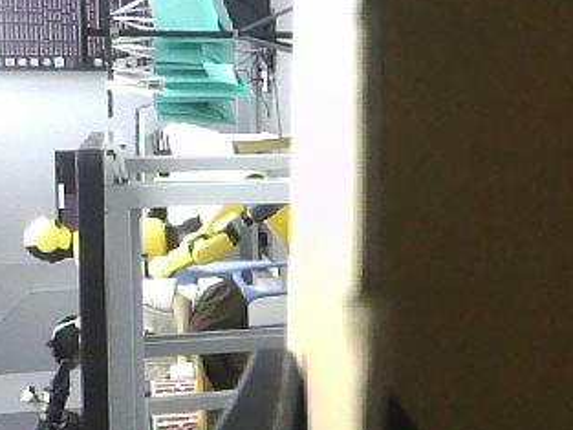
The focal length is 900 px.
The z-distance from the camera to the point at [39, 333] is 6242 millimeters.
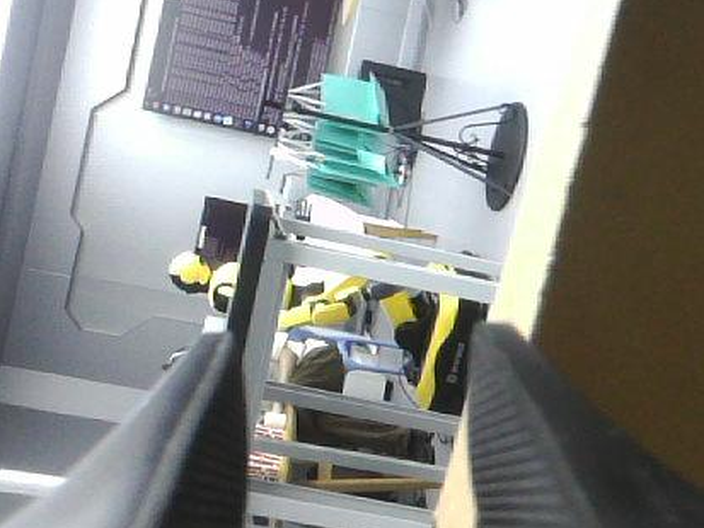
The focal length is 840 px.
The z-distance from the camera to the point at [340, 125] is 4309 millimeters.
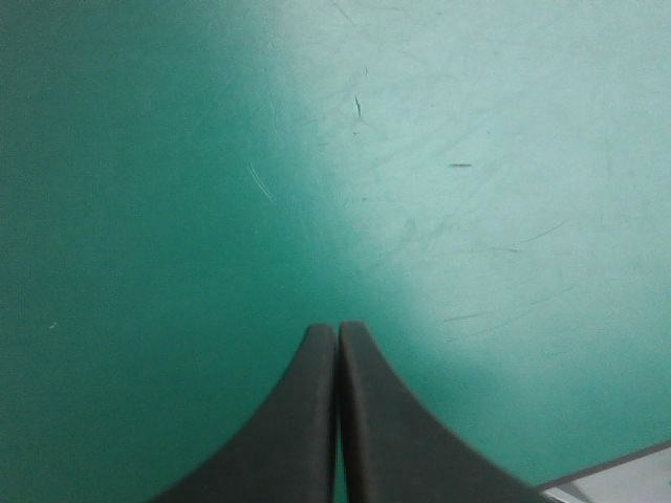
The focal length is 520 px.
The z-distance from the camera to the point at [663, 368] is 201 millimeters.
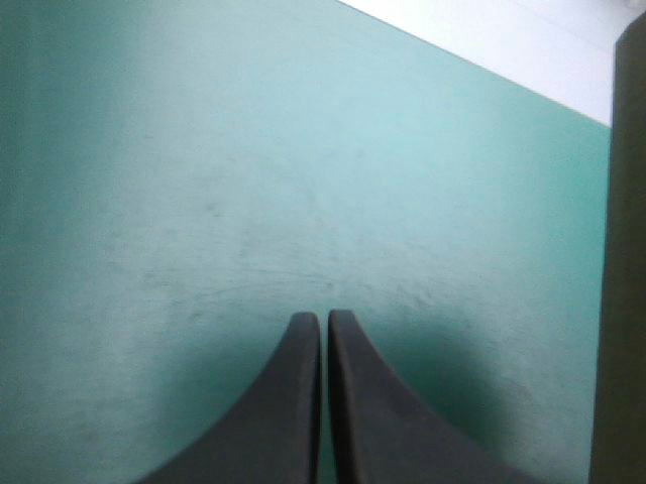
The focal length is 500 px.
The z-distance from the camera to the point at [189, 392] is 330 millimeters.
